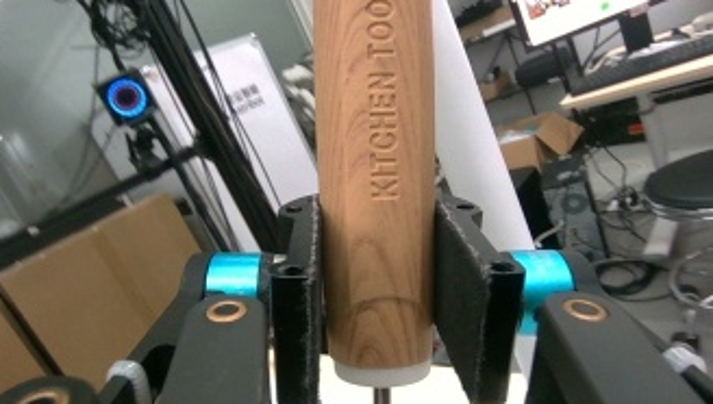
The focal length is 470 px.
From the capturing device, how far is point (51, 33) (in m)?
2.500

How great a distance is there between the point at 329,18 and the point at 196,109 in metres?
1.492

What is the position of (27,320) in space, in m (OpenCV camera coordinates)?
(-1.235, 0.444, 1.672)

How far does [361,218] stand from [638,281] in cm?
172.0

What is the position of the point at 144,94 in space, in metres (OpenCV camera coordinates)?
(-0.583, -0.296, 1.270)

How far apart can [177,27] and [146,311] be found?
1.192 metres

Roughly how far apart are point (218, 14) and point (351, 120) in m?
2.892

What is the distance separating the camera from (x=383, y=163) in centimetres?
9.3

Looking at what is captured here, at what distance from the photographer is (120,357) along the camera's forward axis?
1.866 meters

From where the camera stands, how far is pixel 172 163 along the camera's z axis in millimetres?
1413

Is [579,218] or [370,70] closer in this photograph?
[370,70]

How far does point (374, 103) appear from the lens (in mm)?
92

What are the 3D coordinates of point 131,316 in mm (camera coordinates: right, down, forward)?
(-948, 481, 1915)

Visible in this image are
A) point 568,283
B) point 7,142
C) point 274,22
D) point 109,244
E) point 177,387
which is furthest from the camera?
point 274,22

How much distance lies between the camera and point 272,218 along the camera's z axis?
62.47 inches

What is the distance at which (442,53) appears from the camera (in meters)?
0.139

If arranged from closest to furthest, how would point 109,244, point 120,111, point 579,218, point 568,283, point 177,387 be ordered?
point 177,387 → point 568,283 → point 120,111 → point 579,218 → point 109,244

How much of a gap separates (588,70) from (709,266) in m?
0.688

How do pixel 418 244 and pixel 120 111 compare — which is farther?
pixel 120 111

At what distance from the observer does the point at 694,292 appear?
133.4 centimetres

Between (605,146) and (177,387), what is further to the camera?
(605,146)

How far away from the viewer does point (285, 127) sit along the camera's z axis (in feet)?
8.359

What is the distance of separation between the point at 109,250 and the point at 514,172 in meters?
1.676
